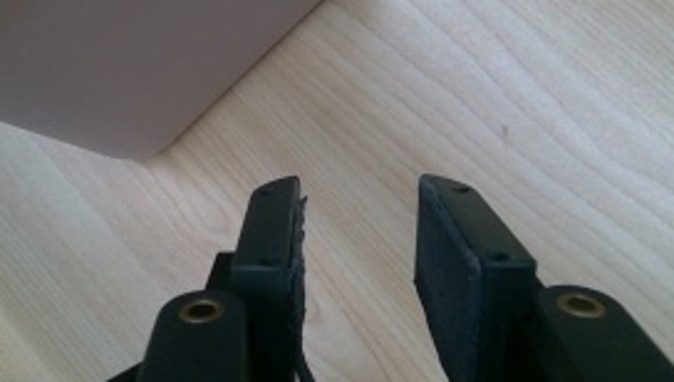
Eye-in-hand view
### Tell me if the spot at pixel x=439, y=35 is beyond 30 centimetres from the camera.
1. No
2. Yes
1. No

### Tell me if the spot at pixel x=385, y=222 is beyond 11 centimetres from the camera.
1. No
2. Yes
2. Yes

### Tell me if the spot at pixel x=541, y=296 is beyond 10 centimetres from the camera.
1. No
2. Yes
1. No

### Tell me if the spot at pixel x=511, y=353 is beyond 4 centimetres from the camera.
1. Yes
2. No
1. Yes

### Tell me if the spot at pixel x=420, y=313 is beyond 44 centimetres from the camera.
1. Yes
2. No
2. No

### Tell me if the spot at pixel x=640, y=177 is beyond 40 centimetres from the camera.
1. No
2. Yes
1. No

